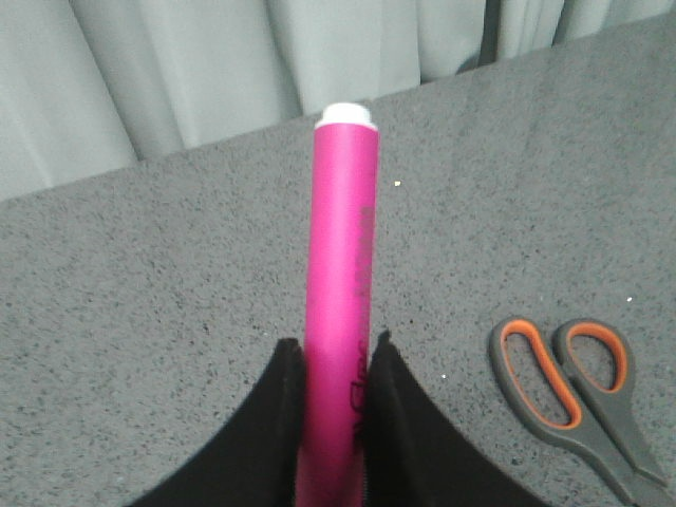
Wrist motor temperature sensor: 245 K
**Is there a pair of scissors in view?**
Yes, there is a pair of scissors on the right.

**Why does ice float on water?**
Ice floats because it is less dense than liquid water.

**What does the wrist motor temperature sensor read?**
245 K

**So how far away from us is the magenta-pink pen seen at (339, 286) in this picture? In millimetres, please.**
106 mm

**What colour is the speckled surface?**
Dark grey

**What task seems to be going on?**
Gripping or moving a marker

